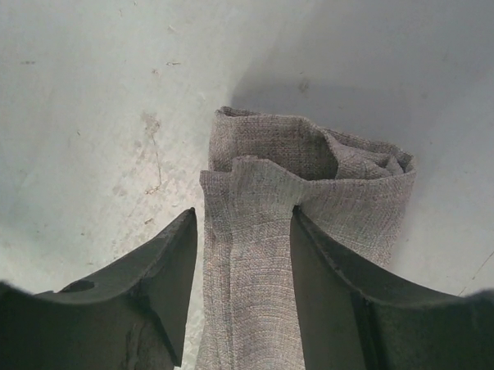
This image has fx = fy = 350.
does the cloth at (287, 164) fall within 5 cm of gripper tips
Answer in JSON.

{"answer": true}

